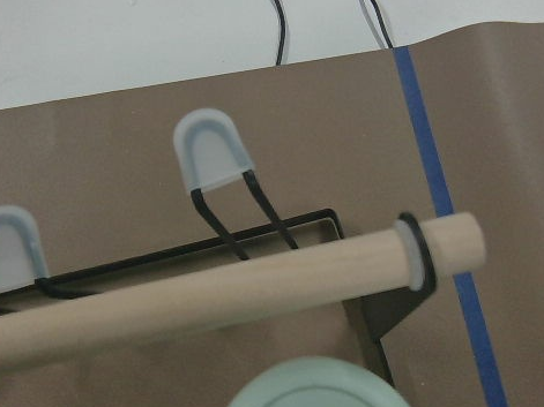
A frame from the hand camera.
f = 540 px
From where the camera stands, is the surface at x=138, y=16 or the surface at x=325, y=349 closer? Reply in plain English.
The surface at x=325, y=349 is nearer the lens.
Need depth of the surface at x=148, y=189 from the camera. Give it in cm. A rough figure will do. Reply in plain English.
Its depth is about 33 centimetres.
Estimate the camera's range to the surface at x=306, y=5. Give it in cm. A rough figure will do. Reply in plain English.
About 49 centimetres from the camera.
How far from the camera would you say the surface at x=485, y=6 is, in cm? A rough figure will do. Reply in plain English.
The surface at x=485, y=6 sits about 47 centimetres away.
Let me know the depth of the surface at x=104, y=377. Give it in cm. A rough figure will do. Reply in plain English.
Roughly 29 centimetres.
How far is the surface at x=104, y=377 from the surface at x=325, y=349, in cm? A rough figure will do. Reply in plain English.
roughly 12 centimetres
